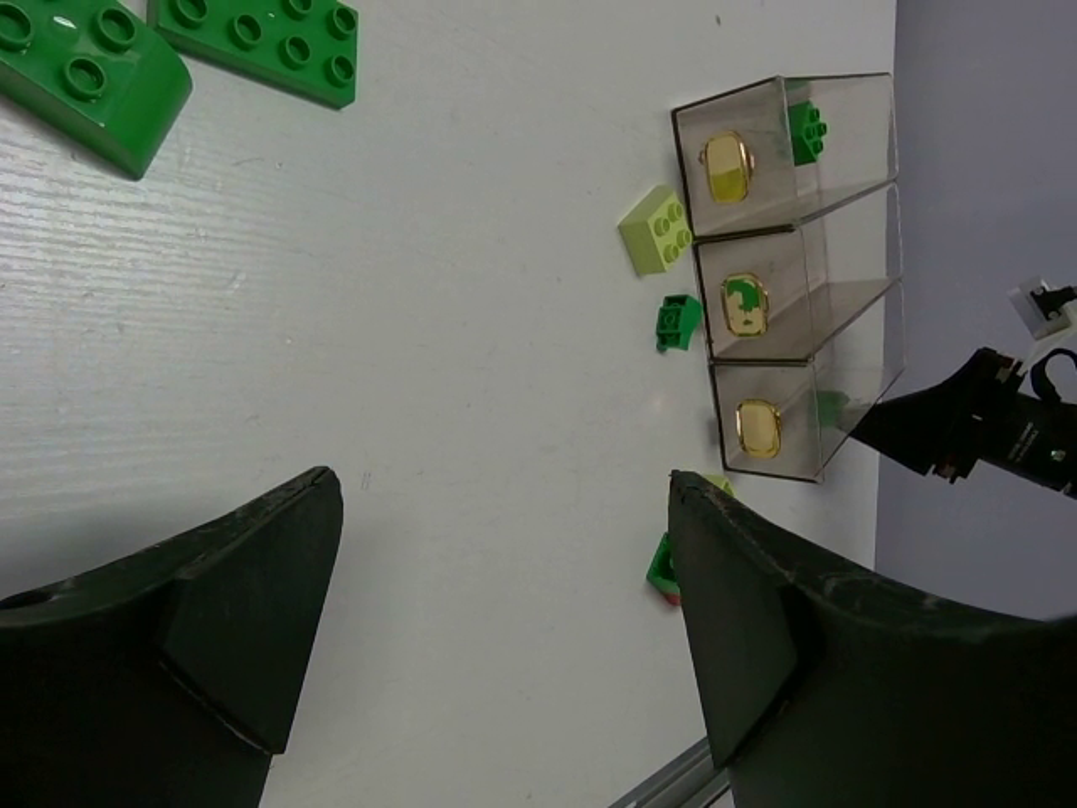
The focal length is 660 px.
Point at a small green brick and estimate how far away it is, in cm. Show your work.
Pixel: (677, 320)
Endpoints: (674, 349), (683, 294)
Span in the image = √((683 - 674)² + (349 - 294)²) = 56 px
Actual span ≈ 3.4 cm
Distance from the camera = focal length × actual span / span in the image = 660 × 3.4 / 56 = 40.1 cm
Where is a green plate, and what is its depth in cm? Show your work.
Pixel: (261, 42)
Endpoints: (190, 54), (357, 54)
Span in the image = 357 - 190 = 167 px
Actual span ≈ 5.4 cm
Distance from the camera = focal length × actual span / span in the image = 660 × 5.4 / 167 = 21.3 cm
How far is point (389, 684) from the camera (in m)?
0.262
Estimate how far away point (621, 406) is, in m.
0.366
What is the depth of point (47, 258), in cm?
17.4
